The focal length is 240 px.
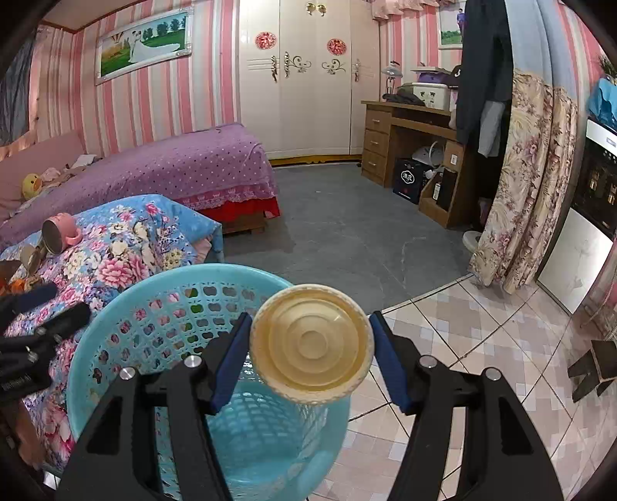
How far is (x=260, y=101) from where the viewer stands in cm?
193.8

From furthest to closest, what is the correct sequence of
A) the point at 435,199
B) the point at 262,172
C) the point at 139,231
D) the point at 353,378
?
1. the point at 435,199
2. the point at 262,172
3. the point at 139,231
4. the point at 353,378

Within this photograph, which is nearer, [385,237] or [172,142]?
[385,237]

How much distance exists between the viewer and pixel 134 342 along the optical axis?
201mm

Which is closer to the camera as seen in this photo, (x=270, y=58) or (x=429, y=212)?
(x=429, y=212)

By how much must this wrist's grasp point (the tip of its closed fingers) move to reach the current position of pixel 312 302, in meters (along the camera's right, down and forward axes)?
(0.001, -0.013, -0.017)

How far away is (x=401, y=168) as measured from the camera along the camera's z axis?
1696 millimetres

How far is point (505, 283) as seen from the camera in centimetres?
79.2

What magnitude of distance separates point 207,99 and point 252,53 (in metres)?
0.880

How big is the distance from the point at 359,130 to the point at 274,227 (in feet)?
6.024

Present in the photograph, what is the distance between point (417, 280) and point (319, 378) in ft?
3.192

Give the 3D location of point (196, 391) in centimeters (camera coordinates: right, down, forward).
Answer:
(-3.6, 4.4, 6.1)

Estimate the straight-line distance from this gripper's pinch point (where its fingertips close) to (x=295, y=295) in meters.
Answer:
0.025

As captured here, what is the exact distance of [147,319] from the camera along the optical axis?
216 millimetres

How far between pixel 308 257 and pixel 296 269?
101mm

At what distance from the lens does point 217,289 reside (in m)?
0.247

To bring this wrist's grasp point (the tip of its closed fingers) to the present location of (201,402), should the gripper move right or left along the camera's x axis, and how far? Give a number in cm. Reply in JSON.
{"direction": "left", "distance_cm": 3.5}

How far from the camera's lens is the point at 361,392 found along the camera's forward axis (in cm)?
56.0

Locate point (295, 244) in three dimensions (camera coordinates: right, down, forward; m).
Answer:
(-0.070, -0.043, 1.185)

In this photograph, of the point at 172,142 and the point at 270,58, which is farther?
the point at 270,58

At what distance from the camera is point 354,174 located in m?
2.174

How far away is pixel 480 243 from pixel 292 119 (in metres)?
2.076

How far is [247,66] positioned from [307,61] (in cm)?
60.2

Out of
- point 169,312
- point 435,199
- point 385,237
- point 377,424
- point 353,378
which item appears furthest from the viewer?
point 435,199

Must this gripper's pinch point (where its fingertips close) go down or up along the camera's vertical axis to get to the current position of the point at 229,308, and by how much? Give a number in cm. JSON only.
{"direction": "down", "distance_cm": 2.7}

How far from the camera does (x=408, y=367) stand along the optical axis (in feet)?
0.239

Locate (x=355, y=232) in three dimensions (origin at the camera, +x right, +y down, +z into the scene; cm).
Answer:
(25.4, -11.6, 129.2)
